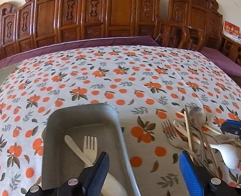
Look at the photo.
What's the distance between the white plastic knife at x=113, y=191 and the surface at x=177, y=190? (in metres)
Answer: 0.101 m
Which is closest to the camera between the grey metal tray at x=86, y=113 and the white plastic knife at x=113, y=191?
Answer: the white plastic knife
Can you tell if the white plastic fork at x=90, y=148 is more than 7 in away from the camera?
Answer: yes
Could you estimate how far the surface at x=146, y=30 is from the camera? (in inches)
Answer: 47.7 in
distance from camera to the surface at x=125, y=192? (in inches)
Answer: 6.6 in
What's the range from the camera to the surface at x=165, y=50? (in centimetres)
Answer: 64.8 cm
